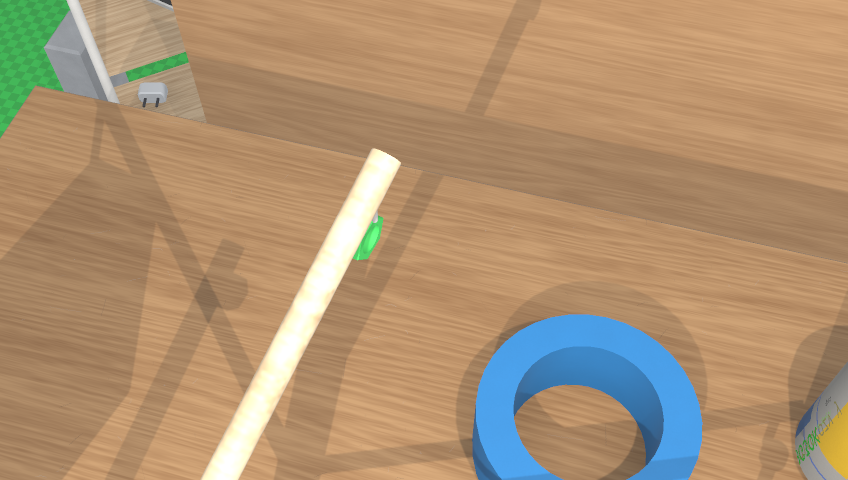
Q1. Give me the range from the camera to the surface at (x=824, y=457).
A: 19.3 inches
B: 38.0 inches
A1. A

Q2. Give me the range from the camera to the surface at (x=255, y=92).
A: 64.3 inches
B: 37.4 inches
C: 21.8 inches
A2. B

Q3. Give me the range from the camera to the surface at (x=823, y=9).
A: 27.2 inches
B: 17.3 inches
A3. A

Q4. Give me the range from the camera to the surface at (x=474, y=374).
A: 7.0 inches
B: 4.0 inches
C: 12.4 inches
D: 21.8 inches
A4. D

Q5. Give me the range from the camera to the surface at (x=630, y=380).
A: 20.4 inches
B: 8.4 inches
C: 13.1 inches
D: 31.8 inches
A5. A

